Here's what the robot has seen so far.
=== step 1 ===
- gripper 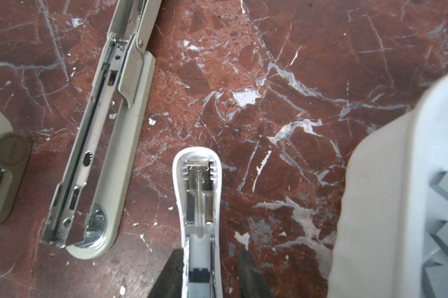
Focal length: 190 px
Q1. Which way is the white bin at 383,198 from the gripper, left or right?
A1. To reach the white bin at 383,198, the hand has to go right.

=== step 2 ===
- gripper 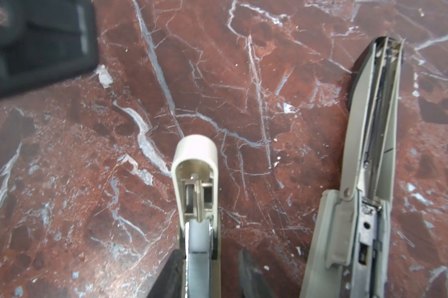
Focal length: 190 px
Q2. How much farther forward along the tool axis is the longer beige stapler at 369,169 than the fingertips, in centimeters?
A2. To be level with the longer beige stapler at 369,169, the gripper must still advance 4.5 cm.

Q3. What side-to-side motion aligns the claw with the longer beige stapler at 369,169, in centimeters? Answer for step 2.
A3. With respect to the gripper tips, the lateral displacement of the longer beige stapler at 369,169 is 10.9 cm to the right.

